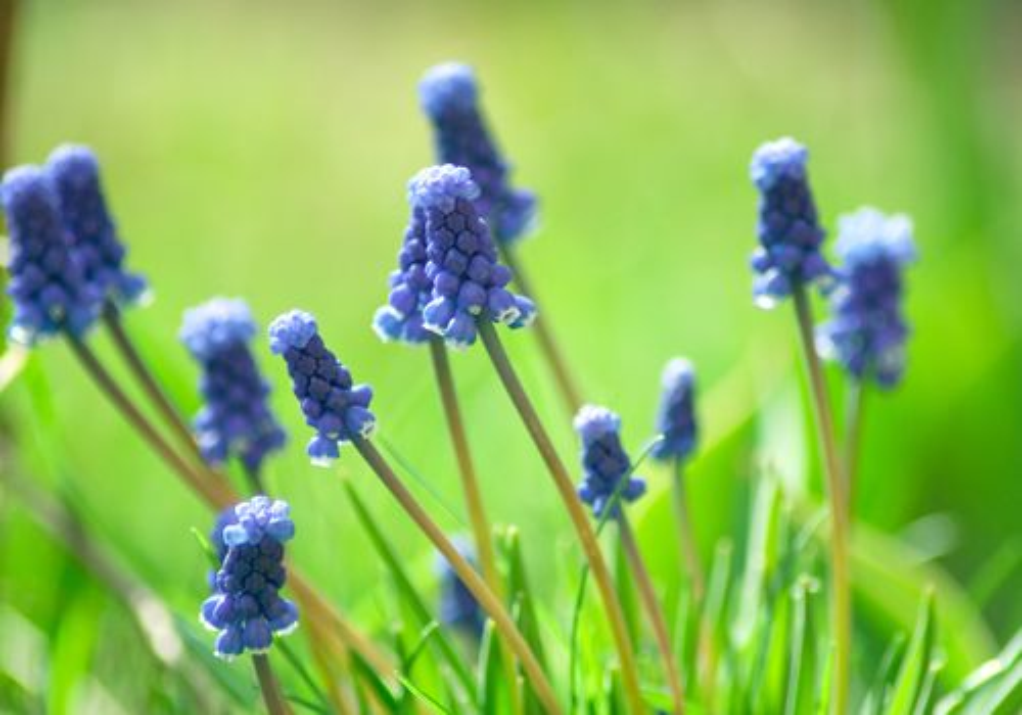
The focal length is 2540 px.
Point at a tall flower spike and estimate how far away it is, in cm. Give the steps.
Location: (462, 260)
Edges: (434, 166), (475, 340)
Size in the image = √((475 − 434)² + (340 − 166)²) = 179 px
Physical size ≈ 3.4 cm
Distance = focal length × physical size / size in the image = 2540 × 3.4 / 179 = 48.2 cm
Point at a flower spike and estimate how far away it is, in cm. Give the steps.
Location: (475, 148)
Edges: (432, 68), (520, 237)
Size in the image = √((520 − 432)² + (237 − 68)²) = 191 px
Physical size ≈ 4.3 cm
Distance = focal length × physical size / size in the image = 2540 × 4.3 / 191 = 57.2 cm
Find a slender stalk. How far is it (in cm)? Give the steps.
Location: (546, 340)
Edges: (507, 248), (577, 411)
Size in the image = √((577 − 507)² + (411 − 248)²) = 177 px
Physical size ≈ 4.2 cm
Distance = focal length × physical size / size in the image = 2540 × 4.2 / 177 = 60.3 cm
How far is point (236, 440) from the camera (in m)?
0.57
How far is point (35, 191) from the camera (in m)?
0.54
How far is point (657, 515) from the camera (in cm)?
68.6
